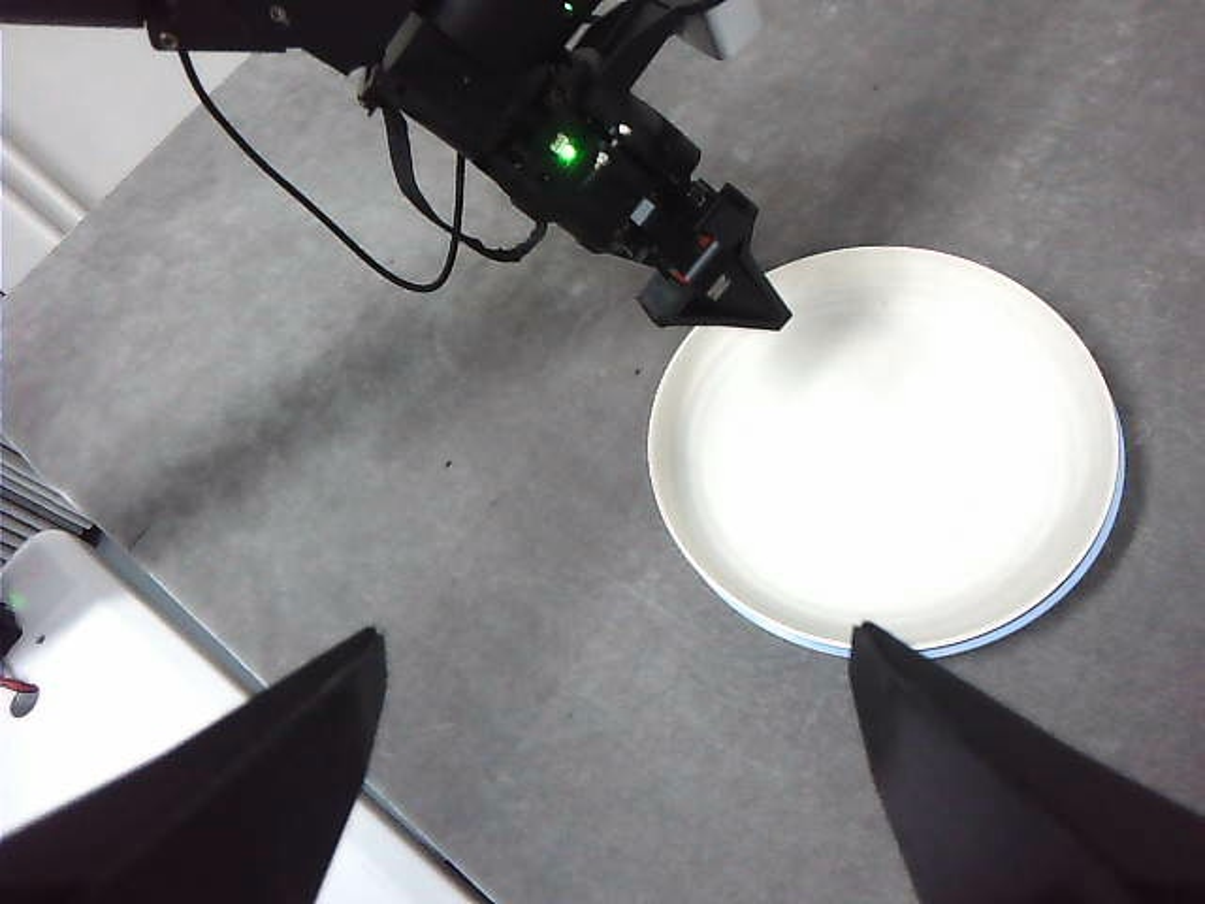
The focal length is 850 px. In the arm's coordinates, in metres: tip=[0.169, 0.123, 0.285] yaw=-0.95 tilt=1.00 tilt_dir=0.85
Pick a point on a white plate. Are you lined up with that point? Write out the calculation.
White plate: pixel (887, 441)
Going straight down, the gripper lands at: (841, 886)
Error right in the image ~ 0.051 m
Error up in the image ~ 0.190 m
Image right, in the arm's axes = (cos(yaw), sin(yaw)) = (cos(-0.95), sin(-0.95)) = (0.582, -0.813)
Image up, in the arm's axes = (-sin(yaw), cos(yaw)) = (0.813, 0.582)
Move = error right * image right + error up * image up = 0.051 * (0.582, -0.813) + 0.190 * (0.813, 0.582) = (0.184, 0.069) m
New position = tip + move = (0.169, 0.123) + (0.184, 0.069) = (0.353, 0.192) m
Length of the move = sqrt(0.184**2 + 0.069**2) = 0.197 m
Lined up (within 0.02 m)? 0.197 >= 0.02, so no
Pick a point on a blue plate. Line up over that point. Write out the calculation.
Blue plate: pixel (1032, 613)
Going straight down, the gripper lands at: (841, 886)
Error right in the image ~ 0.090 m
Error up in the image ~ 0.094 m
Image right, in the arm's axes = (cos(yaw), sin(yaw)) = (cos(-0.95), sin(-0.95)) = (0.582, -0.813)
Image up, in the arm's axes = (-sin(yaw), cos(yaw)) = (0.813, 0.582)
Move = error right * image right + error up * image up = 0.090 * (0.582, -0.813) + 0.094 * (0.813, 0.582) = (0.129, -0.018) m
New position = tip + move = (0.169, 0.123) + (0.129, -0.018) = (0.298, 0.105) m
Length of the move = sqrt(0.129**2 + (-0.018)**2) = 0.130 m
Lined up before moving (within 0.02 m)? 0.130 >= 0.02, so no
